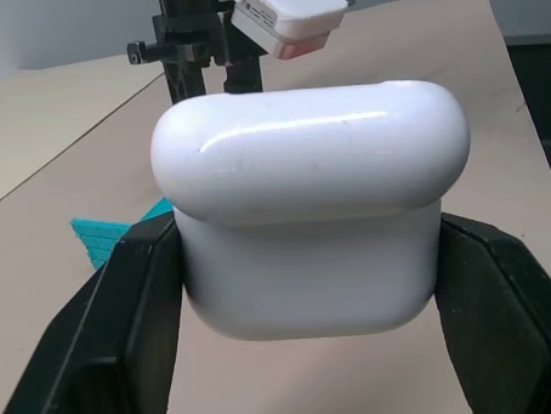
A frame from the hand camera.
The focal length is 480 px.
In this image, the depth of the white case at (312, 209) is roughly 7.3cm.
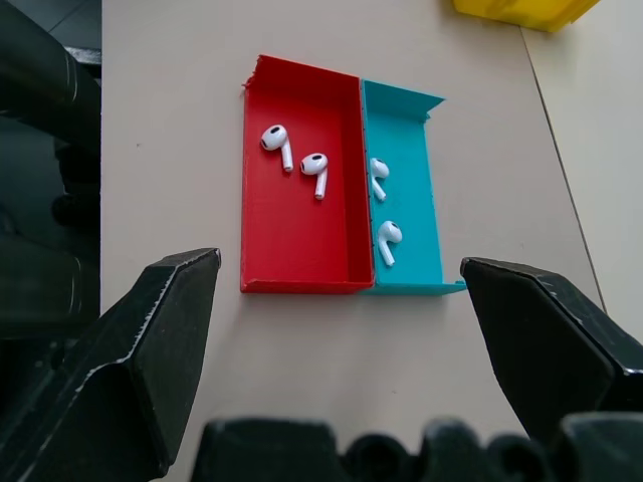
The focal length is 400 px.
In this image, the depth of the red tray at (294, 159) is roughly 26.2cm.
